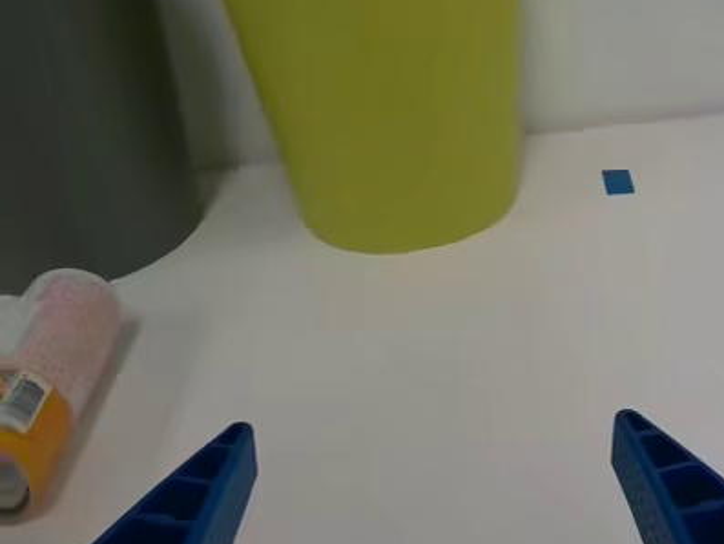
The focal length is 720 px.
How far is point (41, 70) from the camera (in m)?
0.397
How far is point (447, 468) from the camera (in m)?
0.298
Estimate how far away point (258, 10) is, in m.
0.385
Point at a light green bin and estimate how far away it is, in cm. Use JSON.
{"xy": [374, 30], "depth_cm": 37.7}
